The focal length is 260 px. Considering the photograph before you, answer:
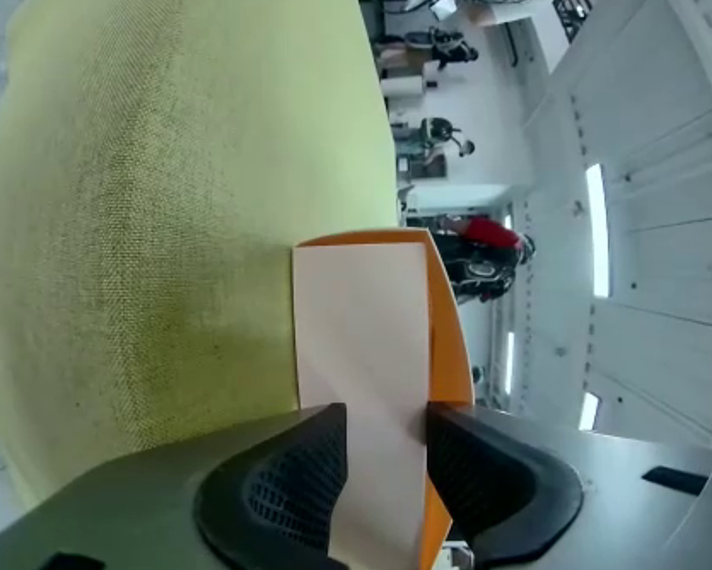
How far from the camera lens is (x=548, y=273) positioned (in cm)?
318.4

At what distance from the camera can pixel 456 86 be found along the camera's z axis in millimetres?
3450

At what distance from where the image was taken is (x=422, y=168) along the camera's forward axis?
12.446ft

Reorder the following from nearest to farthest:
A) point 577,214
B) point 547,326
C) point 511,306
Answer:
point 577,214, point 547,326, point 511,306

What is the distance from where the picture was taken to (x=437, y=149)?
145.55 inches

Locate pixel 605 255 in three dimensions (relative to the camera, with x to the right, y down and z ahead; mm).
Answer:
(2496, -293, 1917)

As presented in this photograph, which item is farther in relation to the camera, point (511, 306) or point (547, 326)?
point (511, 306)

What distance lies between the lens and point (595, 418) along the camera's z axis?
1896 millimetres

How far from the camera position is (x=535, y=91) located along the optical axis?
2.926 meters

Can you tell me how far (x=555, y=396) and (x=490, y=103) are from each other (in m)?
4.660

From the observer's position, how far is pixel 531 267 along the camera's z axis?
3.732 meters

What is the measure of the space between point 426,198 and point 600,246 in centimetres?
302.7

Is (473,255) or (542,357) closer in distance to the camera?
(473,255)

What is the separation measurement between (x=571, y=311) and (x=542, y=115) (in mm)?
2820

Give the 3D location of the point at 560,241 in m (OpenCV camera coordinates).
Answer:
(2.749, -0.585, 2.841)

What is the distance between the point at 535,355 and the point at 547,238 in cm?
188.2

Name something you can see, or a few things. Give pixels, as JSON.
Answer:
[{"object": "pale pink rectangular folder", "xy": [357, 338]}, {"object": "yellow-green cloth-covered worktop", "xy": [152, 186]}]

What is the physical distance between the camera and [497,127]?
3438mm
